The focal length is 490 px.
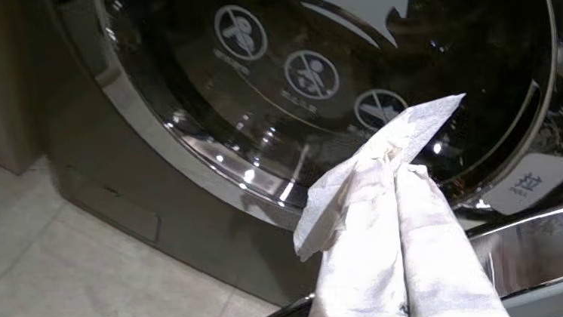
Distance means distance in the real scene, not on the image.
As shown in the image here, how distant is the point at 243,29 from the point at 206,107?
132 mm

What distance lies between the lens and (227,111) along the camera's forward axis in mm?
597

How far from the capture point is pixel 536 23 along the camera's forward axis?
1.239 feet

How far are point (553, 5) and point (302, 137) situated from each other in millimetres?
301

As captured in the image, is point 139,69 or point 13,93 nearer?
point 139,69

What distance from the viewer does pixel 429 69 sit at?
0.451 m

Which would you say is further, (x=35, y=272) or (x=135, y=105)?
(x=35, y=272)

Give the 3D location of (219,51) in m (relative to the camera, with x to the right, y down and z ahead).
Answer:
(-0.061, -0.108, 0.529)

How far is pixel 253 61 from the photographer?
52.4cm

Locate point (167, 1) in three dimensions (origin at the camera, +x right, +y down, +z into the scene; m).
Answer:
(-0.106, -0.148, 0.503)

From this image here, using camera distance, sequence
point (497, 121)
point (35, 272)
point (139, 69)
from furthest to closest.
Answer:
point (35, 272)
point (139, 69)
point (497, 121)

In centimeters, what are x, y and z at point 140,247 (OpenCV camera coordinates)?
(-25.7, 16.7, 95.0)

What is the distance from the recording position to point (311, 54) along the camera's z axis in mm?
489

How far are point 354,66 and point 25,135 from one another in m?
0.532

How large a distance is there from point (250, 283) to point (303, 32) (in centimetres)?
56.2

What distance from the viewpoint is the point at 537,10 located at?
371 mm

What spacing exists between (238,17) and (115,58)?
0.471 ft

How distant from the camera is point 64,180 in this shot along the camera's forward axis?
2.788 ft

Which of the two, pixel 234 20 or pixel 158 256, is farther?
pixel 158 256

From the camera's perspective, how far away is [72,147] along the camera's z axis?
753mm

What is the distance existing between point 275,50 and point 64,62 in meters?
0.245

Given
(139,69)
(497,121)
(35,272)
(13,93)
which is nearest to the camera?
(497,121)

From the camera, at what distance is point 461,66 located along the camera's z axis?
1.427 feet
